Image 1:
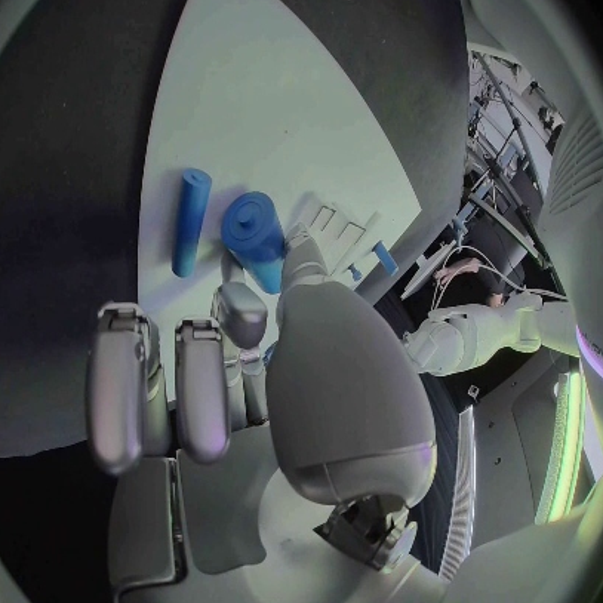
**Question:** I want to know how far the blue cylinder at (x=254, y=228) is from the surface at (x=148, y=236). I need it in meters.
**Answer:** 0.060 m

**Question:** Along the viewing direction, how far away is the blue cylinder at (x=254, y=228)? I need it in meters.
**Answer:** 0.107 m

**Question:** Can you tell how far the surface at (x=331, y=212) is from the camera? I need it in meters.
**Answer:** 0.151 m

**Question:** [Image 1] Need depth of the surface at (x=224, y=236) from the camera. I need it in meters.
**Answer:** 0.109 m

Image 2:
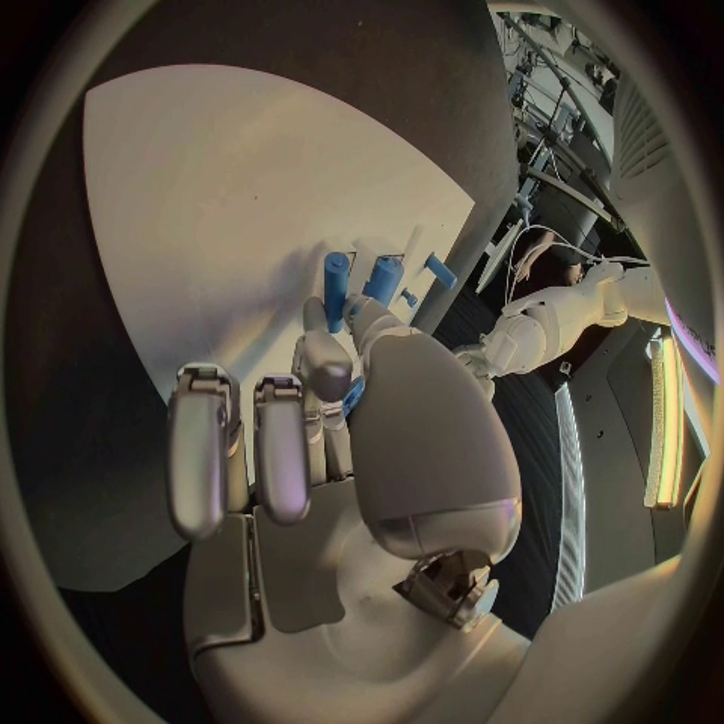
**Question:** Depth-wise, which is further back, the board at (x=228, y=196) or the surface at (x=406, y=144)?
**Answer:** the surface at (x=406, y=144)

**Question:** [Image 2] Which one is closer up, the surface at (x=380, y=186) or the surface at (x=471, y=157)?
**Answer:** the surface at (x=380, y=186)

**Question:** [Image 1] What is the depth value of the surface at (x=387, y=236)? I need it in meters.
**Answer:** 0.299 m

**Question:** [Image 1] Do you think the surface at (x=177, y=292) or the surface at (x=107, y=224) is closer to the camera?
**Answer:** the surface at (x=107, y=224)

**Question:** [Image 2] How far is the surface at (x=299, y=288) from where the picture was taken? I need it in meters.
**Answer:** 0.129 m

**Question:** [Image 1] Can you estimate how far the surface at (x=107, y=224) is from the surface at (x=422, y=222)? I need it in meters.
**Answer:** 0.506 m

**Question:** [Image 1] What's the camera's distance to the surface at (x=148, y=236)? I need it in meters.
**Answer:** 0.086 m

